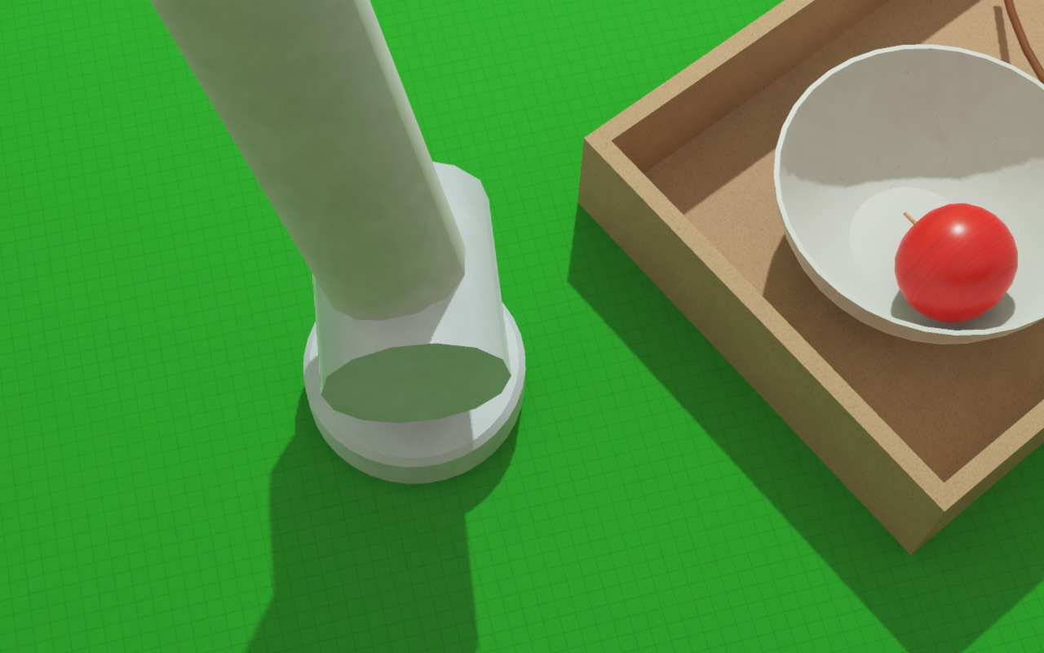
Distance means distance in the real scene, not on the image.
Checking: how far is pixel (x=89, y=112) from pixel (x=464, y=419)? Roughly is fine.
around 0.34 m
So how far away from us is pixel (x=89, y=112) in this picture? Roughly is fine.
around 1.04 m
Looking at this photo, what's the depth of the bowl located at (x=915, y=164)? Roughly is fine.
around 1.02 m
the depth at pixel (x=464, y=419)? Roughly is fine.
around 0.91 m
